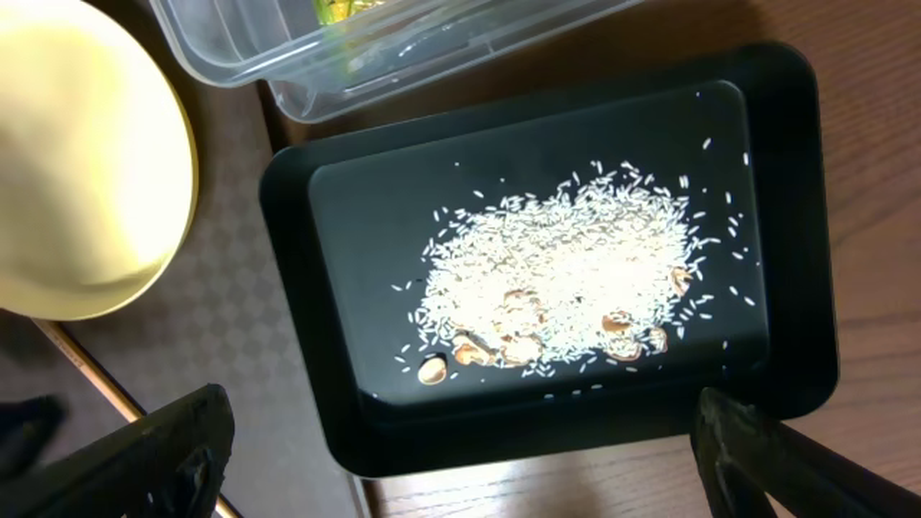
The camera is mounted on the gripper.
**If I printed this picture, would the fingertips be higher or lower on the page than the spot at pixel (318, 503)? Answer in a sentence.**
The fingertips are higher in the picture.

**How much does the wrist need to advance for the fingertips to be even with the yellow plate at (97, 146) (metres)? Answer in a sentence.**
Looking down the gripper's axis, the fingertips are behind the yellow plate at (97, 146) by 0.205 metres.

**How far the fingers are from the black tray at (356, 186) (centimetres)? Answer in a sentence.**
The distance separating the black tray at (356, 186) from the fingertips is 19.9 centimetres.

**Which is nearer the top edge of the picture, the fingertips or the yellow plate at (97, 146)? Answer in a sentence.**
The yellow plate at (97, 146) is nearer the top of the picture than the fingertips.

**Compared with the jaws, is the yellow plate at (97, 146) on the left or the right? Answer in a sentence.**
Relative to the end effector, the yellow plate at (97, 146) falls on the left.

